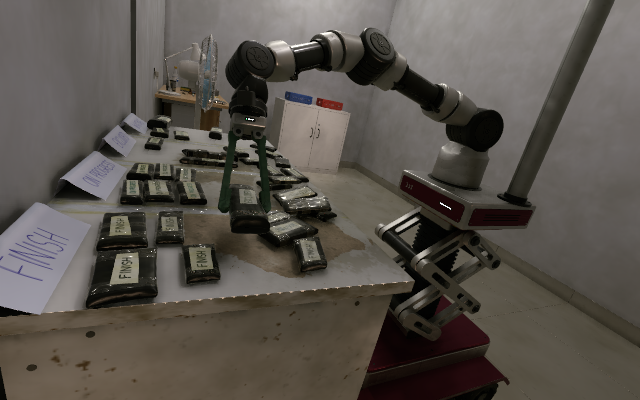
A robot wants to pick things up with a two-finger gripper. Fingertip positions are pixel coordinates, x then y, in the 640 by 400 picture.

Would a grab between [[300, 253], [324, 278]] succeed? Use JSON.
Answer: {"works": false, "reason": "finger_hits_object"}

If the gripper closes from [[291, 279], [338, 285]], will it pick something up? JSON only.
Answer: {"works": false, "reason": "misses"}

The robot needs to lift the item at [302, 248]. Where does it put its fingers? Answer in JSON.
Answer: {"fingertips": [[289, 255], [328, 258]]}

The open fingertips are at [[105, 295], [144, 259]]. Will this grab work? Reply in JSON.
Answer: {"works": false, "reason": "too_narrow"}

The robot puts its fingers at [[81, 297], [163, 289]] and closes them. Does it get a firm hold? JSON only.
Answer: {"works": true}

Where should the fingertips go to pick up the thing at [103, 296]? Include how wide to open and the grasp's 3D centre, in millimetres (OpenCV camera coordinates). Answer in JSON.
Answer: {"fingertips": [[83, 281], [165, 273]], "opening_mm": 90, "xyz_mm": [-251, 101, 394]}

